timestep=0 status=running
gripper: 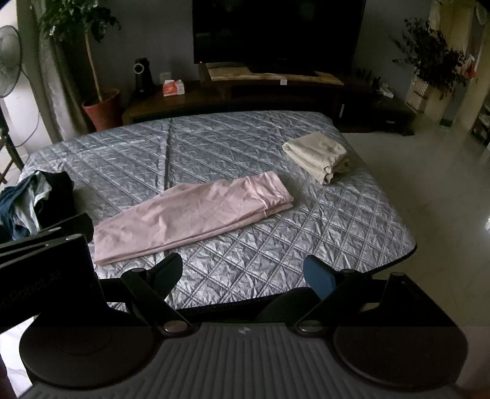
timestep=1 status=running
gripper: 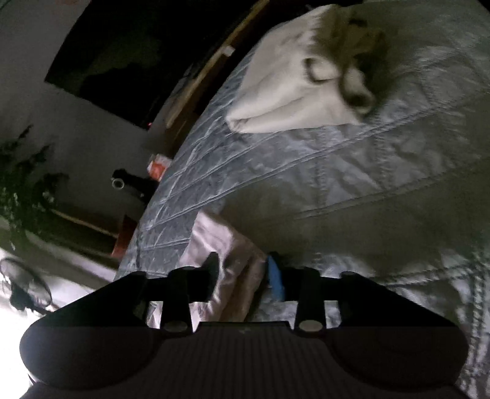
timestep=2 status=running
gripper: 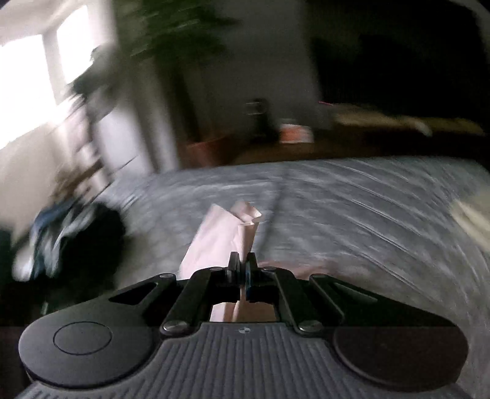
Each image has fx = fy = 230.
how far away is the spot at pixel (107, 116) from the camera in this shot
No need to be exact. 1.19 metres
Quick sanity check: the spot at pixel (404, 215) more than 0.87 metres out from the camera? no
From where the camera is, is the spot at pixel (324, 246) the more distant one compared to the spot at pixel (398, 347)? yes
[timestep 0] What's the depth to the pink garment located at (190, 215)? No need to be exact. 0.52 metres
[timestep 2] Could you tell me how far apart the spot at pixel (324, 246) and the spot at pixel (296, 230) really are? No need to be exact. 0.06 metres
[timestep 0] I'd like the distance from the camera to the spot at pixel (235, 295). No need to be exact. 0.41 metres
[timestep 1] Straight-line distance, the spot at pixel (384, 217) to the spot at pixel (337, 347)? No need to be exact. 0.06 metres
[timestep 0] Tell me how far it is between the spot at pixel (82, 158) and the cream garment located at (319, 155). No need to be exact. 0.77 metres
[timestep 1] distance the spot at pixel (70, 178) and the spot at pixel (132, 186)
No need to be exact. 0.48 metres
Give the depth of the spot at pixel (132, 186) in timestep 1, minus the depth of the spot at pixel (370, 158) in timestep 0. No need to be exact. -0.25 metres
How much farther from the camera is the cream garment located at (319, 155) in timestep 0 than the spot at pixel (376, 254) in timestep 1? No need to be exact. 0.52 metres
